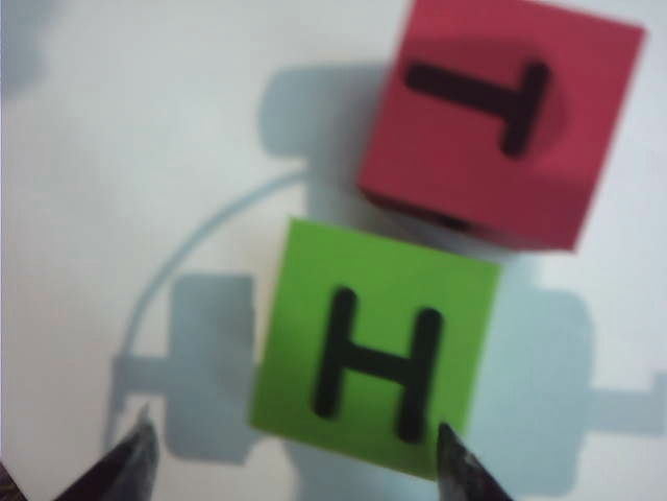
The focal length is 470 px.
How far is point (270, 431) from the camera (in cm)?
11.7
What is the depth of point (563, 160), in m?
0.105
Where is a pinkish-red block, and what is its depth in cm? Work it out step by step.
Pixel: (500, 119)
Edge pixels: (389, 78), (609, 149)
Span in the image = sqrt((609 - 389)^2 + (149 - 78)^2) = 231 px
True span: about 5.1 cm
Distance = focal length * true span / span in the image = 470 * 5.1 / 231 = 10.4 cm
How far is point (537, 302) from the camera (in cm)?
15.3
